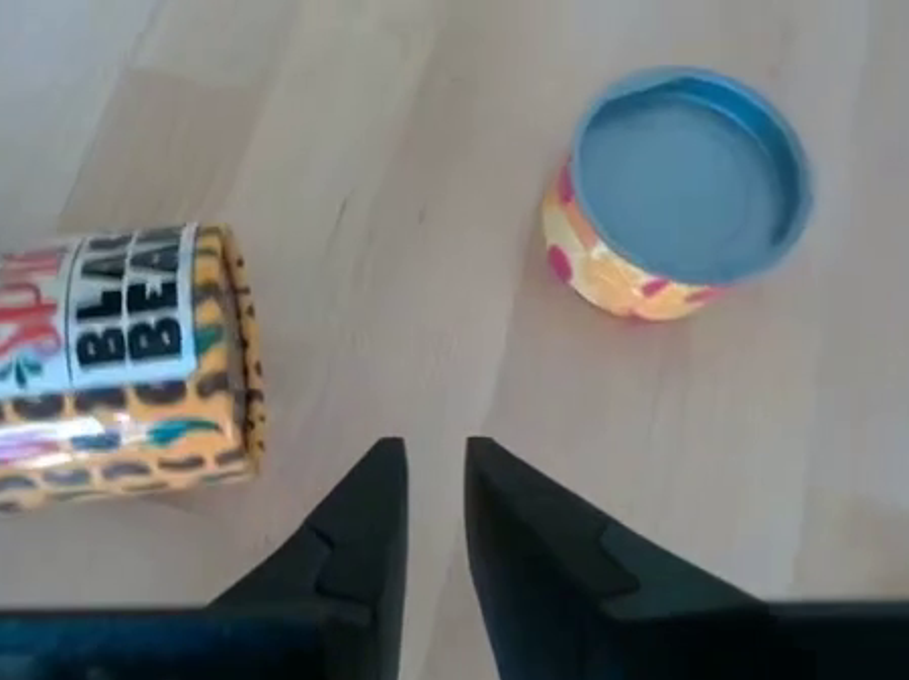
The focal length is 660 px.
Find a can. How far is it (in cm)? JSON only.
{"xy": [94, 371], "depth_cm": 12.9}
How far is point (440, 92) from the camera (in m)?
0.215
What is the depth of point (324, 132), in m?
0.211
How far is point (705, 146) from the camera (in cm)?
17.8
